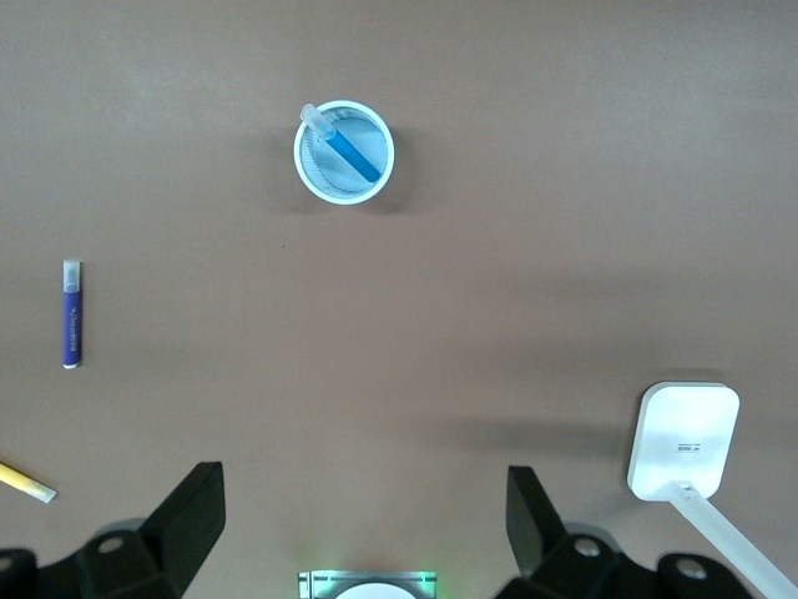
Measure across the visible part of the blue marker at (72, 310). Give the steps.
True size ~ 12.9 cm
Edges: (71, 367), (73, 261)
Size in pixels = sqrt((73 - 71)**2 + (367 - 261)**2) = 106 px
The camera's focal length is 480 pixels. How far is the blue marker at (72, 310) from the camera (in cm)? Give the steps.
Depth = focal length * true size / size in pixels = 480 * 12.9 / 106 = 58.4 cm
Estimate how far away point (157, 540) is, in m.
0.112
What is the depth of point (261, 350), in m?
0.583
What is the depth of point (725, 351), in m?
0.595
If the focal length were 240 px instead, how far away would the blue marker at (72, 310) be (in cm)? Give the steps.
Depth = focal length * true size / size in pixels = 240 * 12.9 / 106 = 29.2 cm
